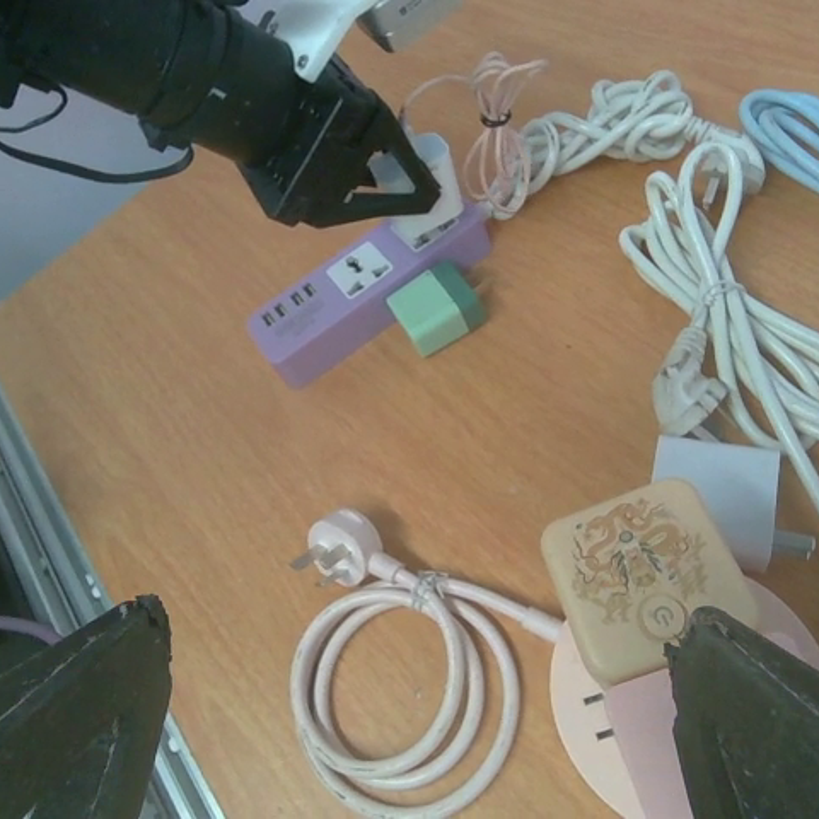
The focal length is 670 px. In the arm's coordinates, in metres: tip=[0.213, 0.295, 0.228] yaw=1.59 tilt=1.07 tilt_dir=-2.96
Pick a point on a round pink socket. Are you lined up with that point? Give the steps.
Round pink socket: at (584, 712)
Going straight down, the gripper lands at: (577, 778)
Offset right in the image ≈ 0.008 m
Offset up in the image ≈ 0.019 m
Image right, in the arm's axes = (cos(yaw), sin(yaw)) = (cos(1.59), sin(1.59)) = (-0.019, 1.000)
Image up, in the arm's axes = (-sin(yaw), cos(yaw)) = (-1.000, -0.019)
Move = offset right × image right + offset up × image up = 0.008 × (-0.019, 1.000) + 0.019 × (-1.000, -0.019) = (-0.019, 0.008) m
Goal = tip + move = (0.213, 0.295) + (-0.019, 0.008) = (0.194, 0.303) m
Distance to move = √((-0.019)² + 0.008²) = 0.021 m
Lined up (within 0.02 m)? 0.021 ≥ 0.02, so no
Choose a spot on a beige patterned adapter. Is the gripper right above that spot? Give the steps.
Beige patterned adapter: at (644, 572)
Going straight down, the gripper lands at: (577, 778)
Offset right in the image ≈ 0.037 m
Offset up in the image ≈ 0.050 m
Image right, in the arm's axes = (cos(yaw), sin(yaw)) = (cos(1.59), sin(1.59)) = (-0.019, 1.000)
Image up, in the arm's axes = (-sin(yaw), cos(yaw)) = (-1.000, -0.019)
Move = offset right × image right + offset up × image up = 0.037 × (-0.019, 1.000) + 0.050 × (-1.000, -0.019) = (-0.051, 0.036) m
Goal = tip + move = (0.213, 0.295) + (-0.051, 0.036) = (0.162, 0.331) m
Distance to move = √((-0.051)² + 0.036²) = 0.062 m
Lined up (within 0.02 m)? 0.062 ≥ 0.02, so no
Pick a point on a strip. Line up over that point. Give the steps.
Strip: at (345, 299)
Going straight down, the gripper lands at: (577, 778)
Offset right in the image ≈ -0.100 m
Offset up in the image ≈ 0.251 m
Image right, in the arm's axes = (cos(yaw), sin(yaw)) = (cos(1.59), sin(1.59)) = (-0.019, 1.000)
Image up, in the arm's axes = (-sin(yaw), cos(yaw)) = (-1.000, -0.019)
Move = offset right × image right + offset up × image up = -0.100 × (-0.019, 1.000) + 0.251 × (-1.000, -0.019) = (-0.249, -0.105) m
Goal = tip + move = (0.213, 0.295) + (-0.249, -0.105) = (-0.036, 0.190) m
Distance to move = √((-0.249)² + (-0.105)²) = 0.270 m
Lined up before the move (within 0.02 m)? 0.270 ≥ 0.02, so no
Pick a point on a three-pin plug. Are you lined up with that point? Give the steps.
Three-pin plug: at (333, 546)
Going straight down, the gripper lands at: (577, 778)
Offset right in the image ≈ -0.101 m
Offset up in the image ≈ 0.099 m
Image right, in the arm's axes = (cos(yaw), sin(yaw)) = (cos(1.59), sin(1.59)) = (-0.019, 1.000)
Image up, in the arm's axes = (-sin(yaw), cos(yaw)) = (-1.000, -0.019)
Move = offset right × image right + offset up × image up = -0.101 × (-0.019, 1.000) + 0.099 × (-1.000, -0.019) = (-0.097, -0.103) m
Goal = tip + move = (0.213, 0.295) + (-0.097, -0.103) = (0.116, 0.192) m
Distance to move = √((-0.097)² + (-0.103)²) = 0.141 m
Lined up (within 0.02 m)? 0.141 ≥ 0.02, so no
